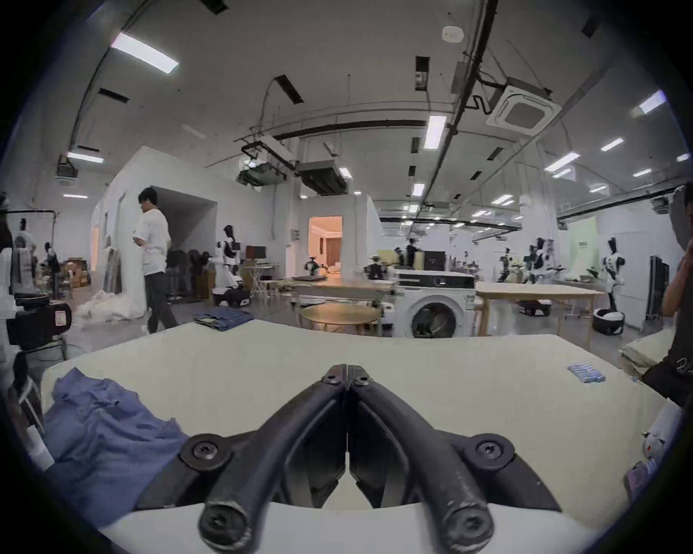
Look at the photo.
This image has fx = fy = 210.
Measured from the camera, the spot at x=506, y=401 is 36 centimetres away.
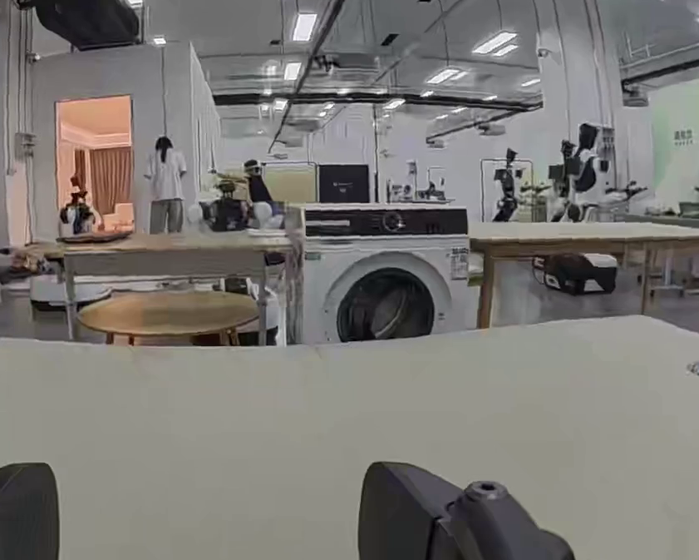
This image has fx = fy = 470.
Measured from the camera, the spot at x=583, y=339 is 106 centimetres away.
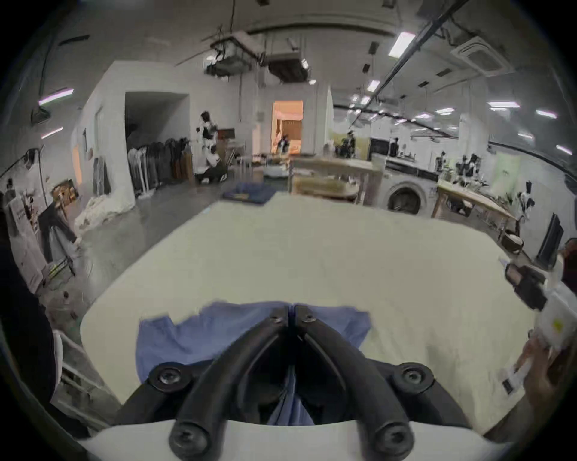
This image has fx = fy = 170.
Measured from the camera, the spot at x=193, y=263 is 45 centimetres away.
